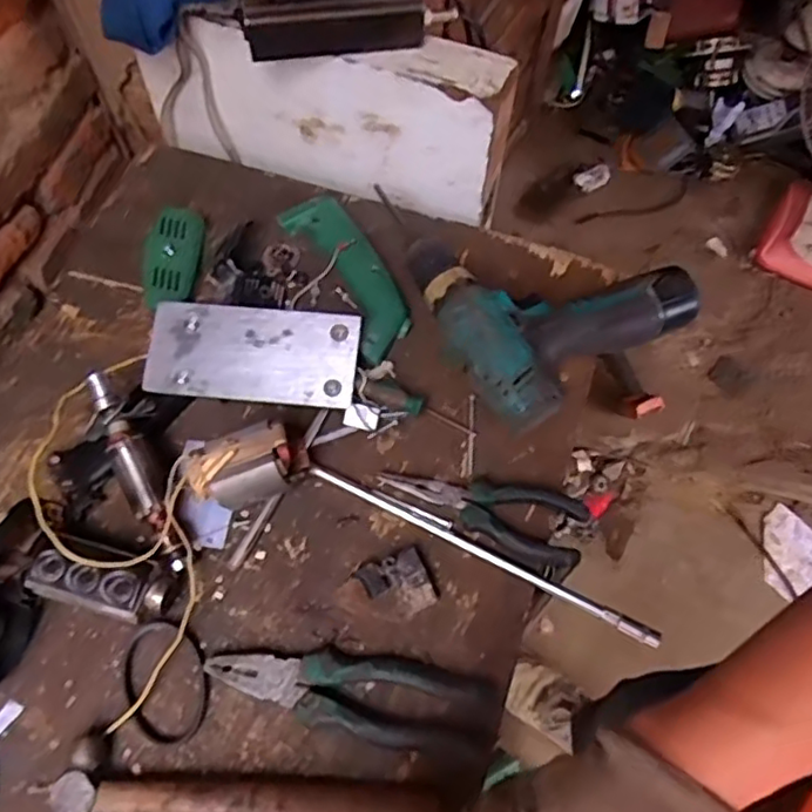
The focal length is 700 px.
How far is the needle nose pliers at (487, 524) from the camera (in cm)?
53.4
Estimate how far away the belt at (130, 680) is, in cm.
47.9
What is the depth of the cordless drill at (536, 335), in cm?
58.5
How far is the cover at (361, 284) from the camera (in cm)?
61.6
